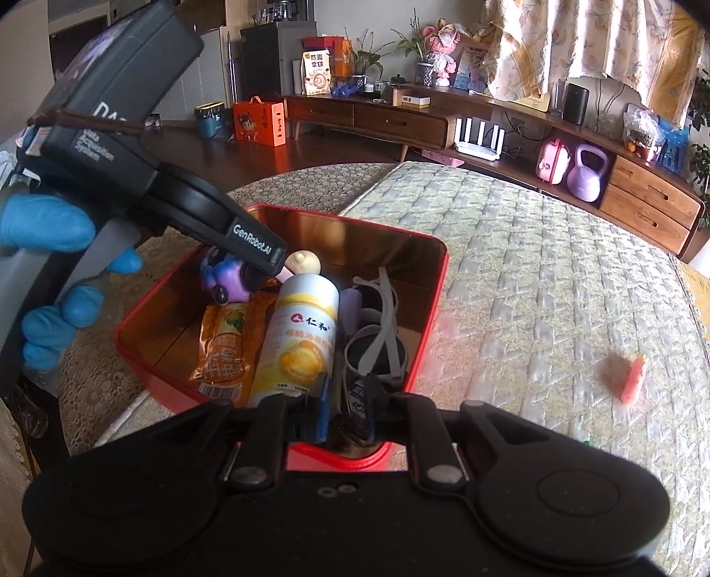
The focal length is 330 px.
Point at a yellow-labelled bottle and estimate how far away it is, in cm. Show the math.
Pixel: (299, 341)
Opposite edges: (265, 335), (334, 354)
Apparent span = √((334 - 265)² + (354 - 335)²) = 72 px
Physical span ≈ 4.3 cm
Distance from the camera = focal length · physical span / apparent span = 330 · 4.3 / 72 = 19.7 cm
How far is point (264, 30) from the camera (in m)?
1.621
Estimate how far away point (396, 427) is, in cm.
9.3
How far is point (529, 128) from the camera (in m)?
1.440
